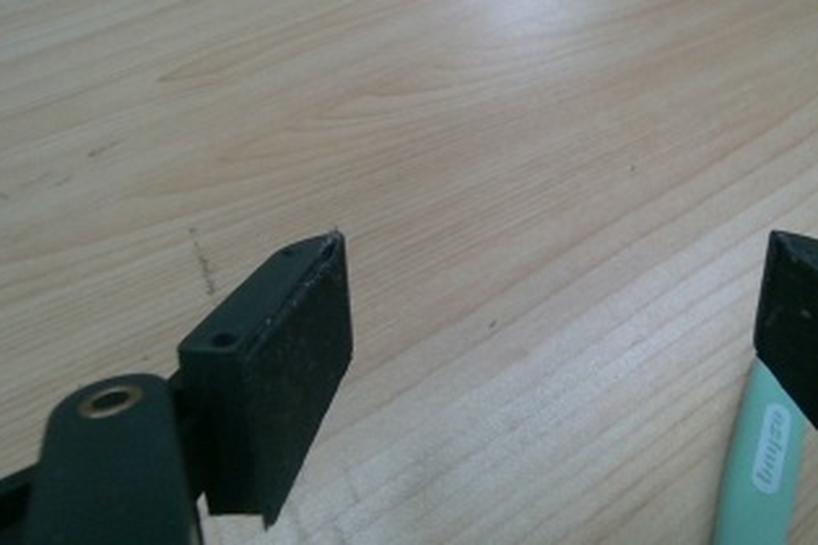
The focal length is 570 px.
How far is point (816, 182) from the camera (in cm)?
20.7
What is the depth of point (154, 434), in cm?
5.7
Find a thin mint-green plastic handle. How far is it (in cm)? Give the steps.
Pixel: (767, 447)
Endpoints: (732, 450), (798, 463)
Apparent size = √((798 - 732)² + (463 - 450)²) = 67 px
True size ≈ 1.7 cm
Depth = focal length · true size / apparent size = 570 · 1.7 / 67 = 14.5 cm
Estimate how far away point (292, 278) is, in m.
0.082
